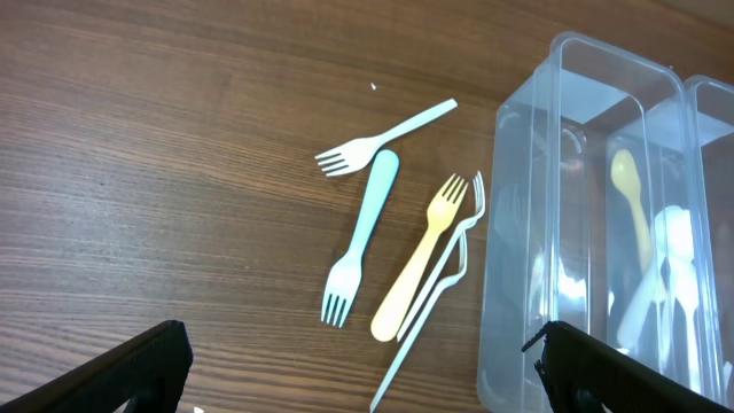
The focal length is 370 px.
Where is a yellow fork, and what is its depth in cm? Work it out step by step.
Position in the image: (447, 200)
Edge pixels: (378, 338), (458, 177)
Size in the image = √((458 − 378)² + (338 − 177)²) = 180 px
Physical size ≈ 16.3 cm
Depth = focal length × physical size / size in the image = 370 × 16.3 / 180 = 33.5 cm
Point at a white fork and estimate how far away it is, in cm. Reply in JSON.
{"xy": [348, 158], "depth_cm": 32.8}
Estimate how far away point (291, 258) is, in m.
0.296
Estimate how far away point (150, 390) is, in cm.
8.1
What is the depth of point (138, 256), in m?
0.269
